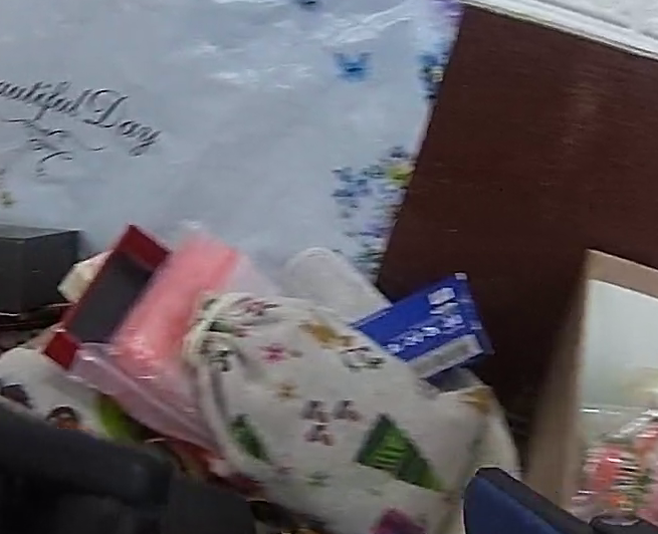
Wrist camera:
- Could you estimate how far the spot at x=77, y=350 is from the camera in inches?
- 12.2 in.
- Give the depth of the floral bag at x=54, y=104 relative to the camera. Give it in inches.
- 18.6 in.
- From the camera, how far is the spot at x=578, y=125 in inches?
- 15.6 in.
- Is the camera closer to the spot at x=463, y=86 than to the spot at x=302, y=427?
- No.
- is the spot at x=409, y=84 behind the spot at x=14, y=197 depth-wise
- No.
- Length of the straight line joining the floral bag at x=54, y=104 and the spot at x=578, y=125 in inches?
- 13.1 in.
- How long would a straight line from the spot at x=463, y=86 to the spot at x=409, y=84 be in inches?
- 1.2 in.
